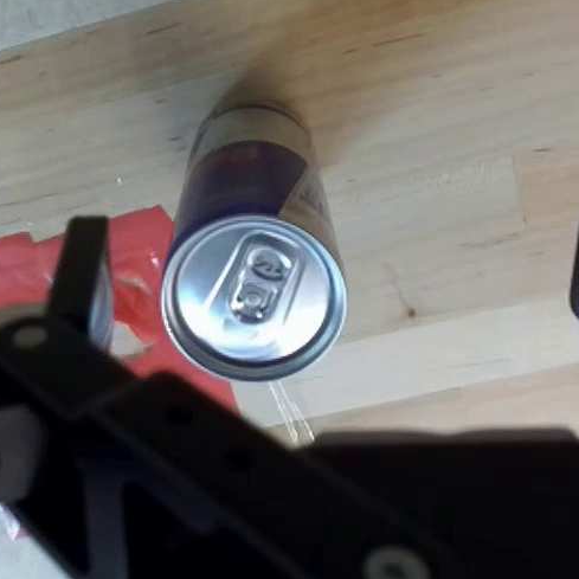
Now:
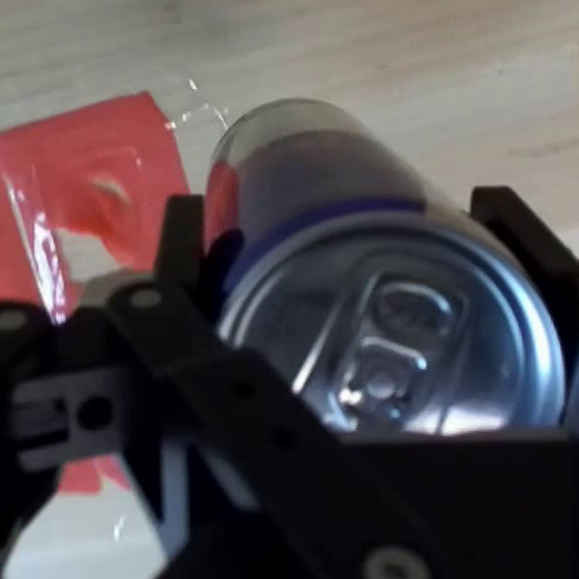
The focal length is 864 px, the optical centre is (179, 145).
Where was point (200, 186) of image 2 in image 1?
hidden
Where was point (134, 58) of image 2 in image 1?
[148, 179]
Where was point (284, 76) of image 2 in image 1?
hidden
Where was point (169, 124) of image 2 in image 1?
hidden
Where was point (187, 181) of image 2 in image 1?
hidden
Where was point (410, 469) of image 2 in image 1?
on the gripper
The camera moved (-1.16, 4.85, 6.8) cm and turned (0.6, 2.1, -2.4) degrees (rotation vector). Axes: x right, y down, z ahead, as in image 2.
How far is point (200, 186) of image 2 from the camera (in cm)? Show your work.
Match in image 1: hidden, so can't triangulate
Depth: about 31.5 cm
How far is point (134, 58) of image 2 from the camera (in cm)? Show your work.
Match in image 1: (148, 179)
Lens distortion: small
With the camera's turn undone = (148, 179) rotated by (-0.6, -2.1, 2.4) degrees = (115, 186)
Disparity in y = 186 - 58 = 128 px
Pixels from centre = 186 - 145 = 41 px
Depth = (focal length * move down - pixels from centre * move ahead) / disparity = (864 * 4.85 - 41 * 6.8) / 128 = (4190.4 - 278.8) / 128 = 3911.6 / 128 = 30.6 cm
